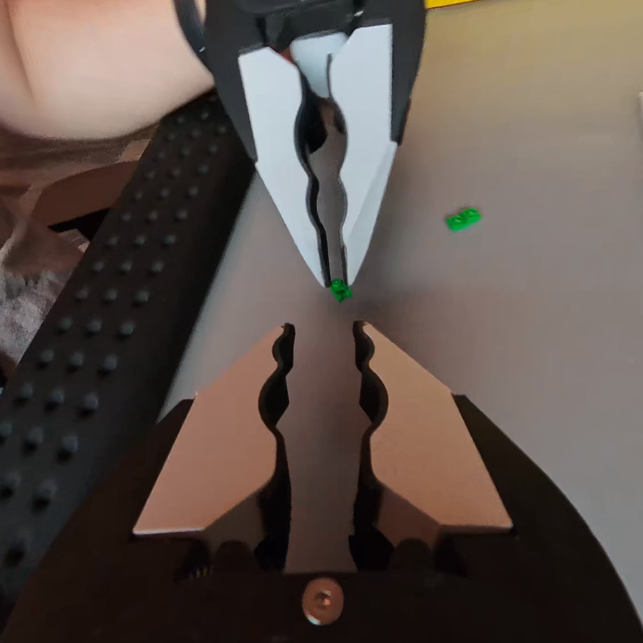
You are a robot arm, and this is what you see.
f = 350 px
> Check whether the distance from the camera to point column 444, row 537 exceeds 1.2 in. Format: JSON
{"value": true}
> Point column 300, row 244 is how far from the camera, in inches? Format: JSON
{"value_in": 6.9}
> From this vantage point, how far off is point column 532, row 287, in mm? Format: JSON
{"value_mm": 173}
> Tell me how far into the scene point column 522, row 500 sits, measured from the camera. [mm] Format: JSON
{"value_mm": 64}
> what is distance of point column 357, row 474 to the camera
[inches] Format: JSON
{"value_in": 5.8}
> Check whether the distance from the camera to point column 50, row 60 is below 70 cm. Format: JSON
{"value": true}
